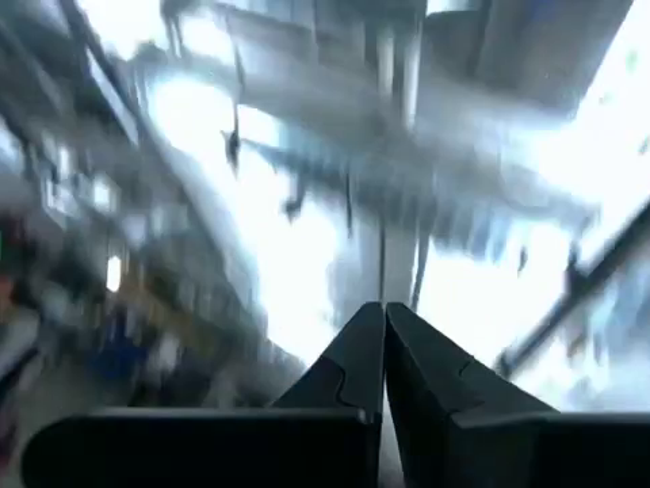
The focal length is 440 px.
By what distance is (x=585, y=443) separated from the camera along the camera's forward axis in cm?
3.4

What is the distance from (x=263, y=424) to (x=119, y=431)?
1.2 centimetres

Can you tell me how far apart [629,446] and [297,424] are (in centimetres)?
2.7

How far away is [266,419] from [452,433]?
33 millimetres

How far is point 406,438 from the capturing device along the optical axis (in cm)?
8.2

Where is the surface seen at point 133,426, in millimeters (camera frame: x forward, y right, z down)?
(35, -15, 14)

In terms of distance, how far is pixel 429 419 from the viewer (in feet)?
0.22

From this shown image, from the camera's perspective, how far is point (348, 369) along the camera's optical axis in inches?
2.77

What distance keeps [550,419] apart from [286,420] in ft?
0.07

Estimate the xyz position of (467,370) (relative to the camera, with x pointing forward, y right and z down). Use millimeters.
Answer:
(69, 23, 20)

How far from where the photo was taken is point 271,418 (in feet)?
0.12

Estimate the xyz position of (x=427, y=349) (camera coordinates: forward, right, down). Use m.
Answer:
(0.077, 0.018, 0.019)

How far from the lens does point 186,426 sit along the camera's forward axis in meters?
0.03

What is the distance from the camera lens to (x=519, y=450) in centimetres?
4.1

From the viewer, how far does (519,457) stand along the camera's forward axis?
0.04 metres

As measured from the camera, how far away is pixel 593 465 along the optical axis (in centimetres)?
3.5
